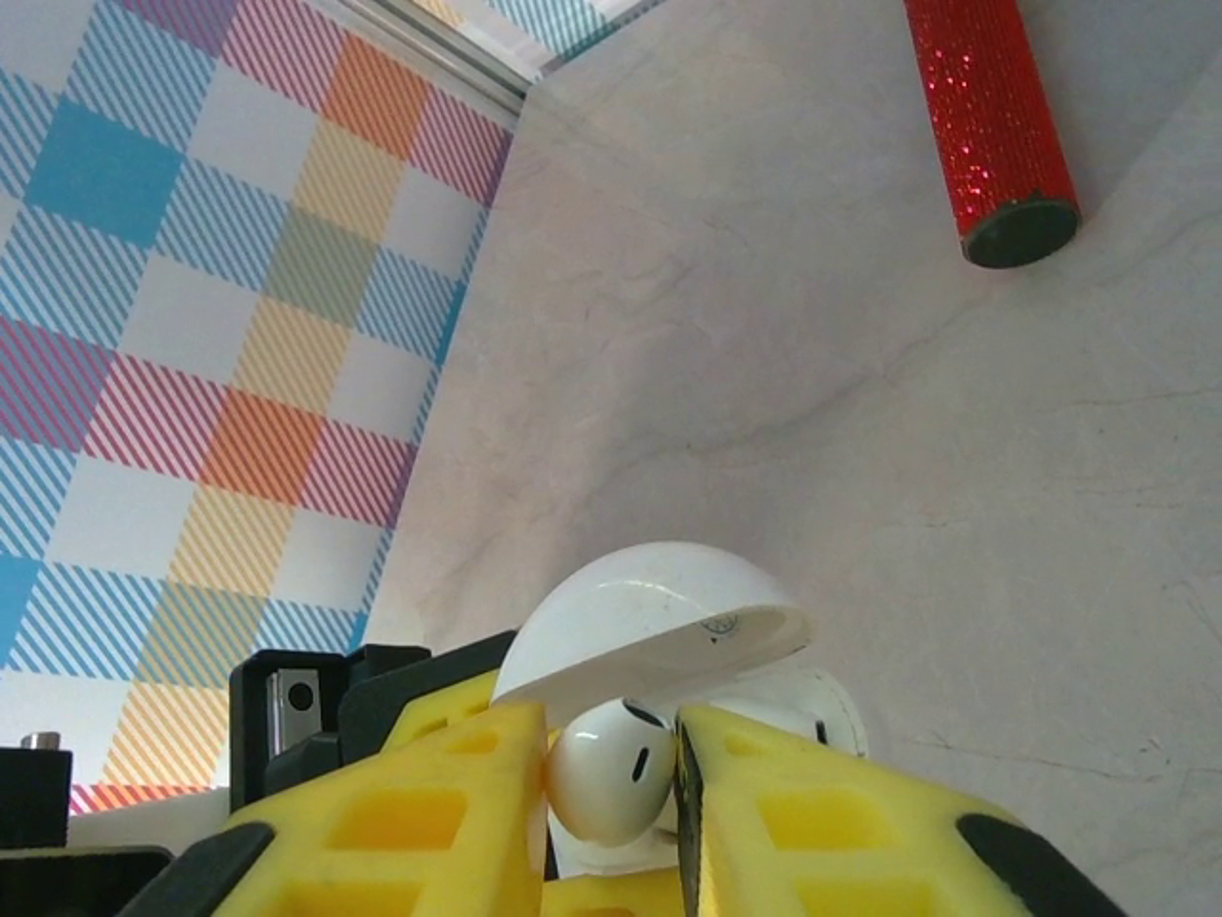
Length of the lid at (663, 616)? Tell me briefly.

It's 40 mm long.

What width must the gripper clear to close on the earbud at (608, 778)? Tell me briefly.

About 14 mm.

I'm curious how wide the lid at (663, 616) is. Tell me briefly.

Around 20 mm across.

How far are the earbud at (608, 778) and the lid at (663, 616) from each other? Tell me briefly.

Around 21 mm.

